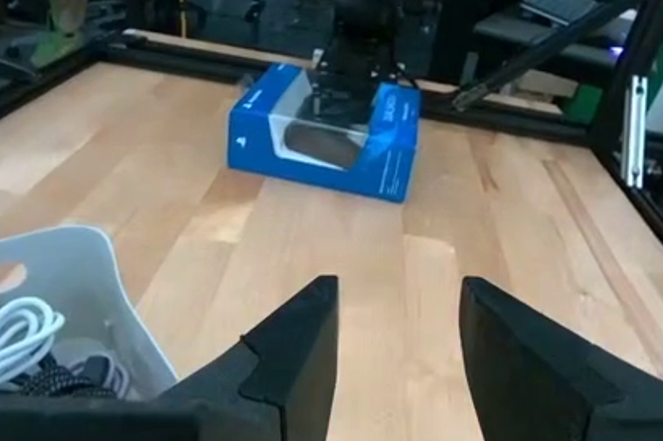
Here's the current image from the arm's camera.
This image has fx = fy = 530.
Which direction and how far sideways to align the fingertips with the tray at column 85, row 281? Give it in cm. -> Left: 17.0 cm
Which direction and how far sideways to align the fingertips with the blue box at column 320, row 135? Give it in cm. -> Left: 4.2 cm
